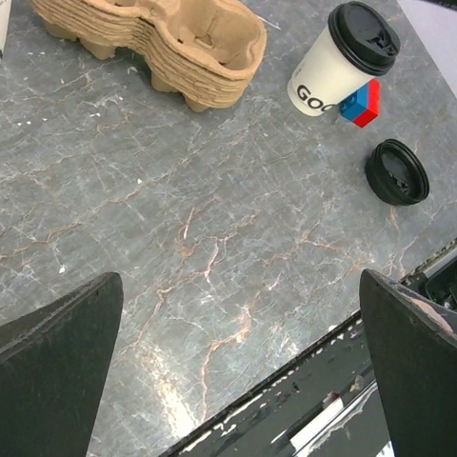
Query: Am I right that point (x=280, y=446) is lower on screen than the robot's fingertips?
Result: Yes.
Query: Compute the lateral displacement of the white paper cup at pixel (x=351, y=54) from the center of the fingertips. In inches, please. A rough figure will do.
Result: Right 5 inches.
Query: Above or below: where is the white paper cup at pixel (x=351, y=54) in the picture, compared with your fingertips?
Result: Above.
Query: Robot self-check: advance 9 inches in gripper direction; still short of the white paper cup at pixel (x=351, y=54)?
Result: Yes.
